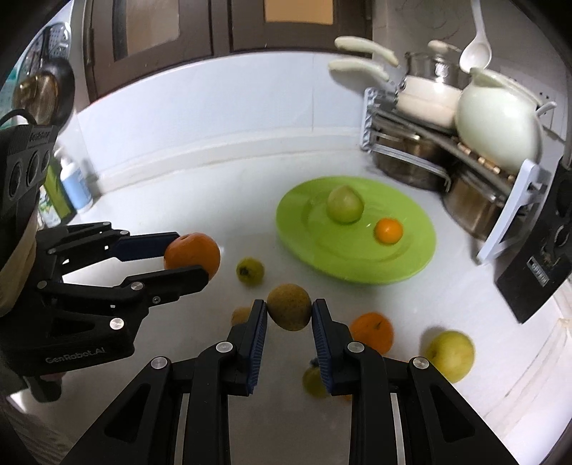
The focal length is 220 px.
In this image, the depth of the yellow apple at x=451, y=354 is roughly 120 mm.
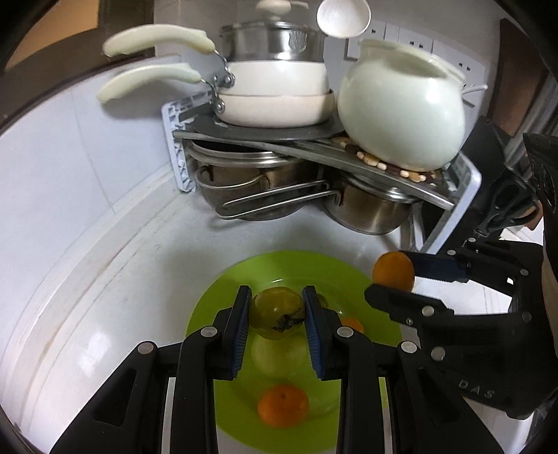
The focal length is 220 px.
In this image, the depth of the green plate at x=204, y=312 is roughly 199 mm.
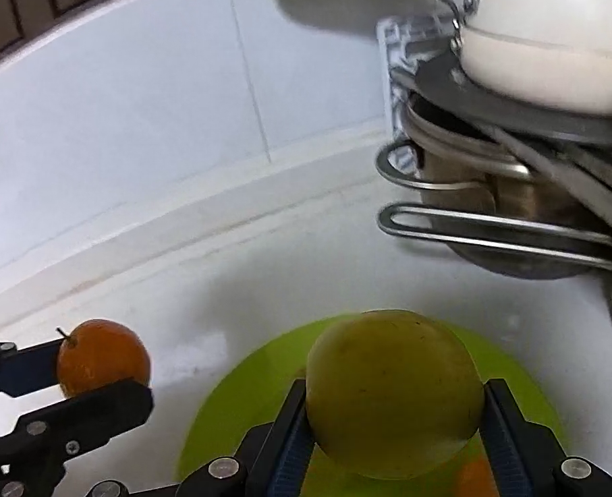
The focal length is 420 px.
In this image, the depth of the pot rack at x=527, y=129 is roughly 199 mm.
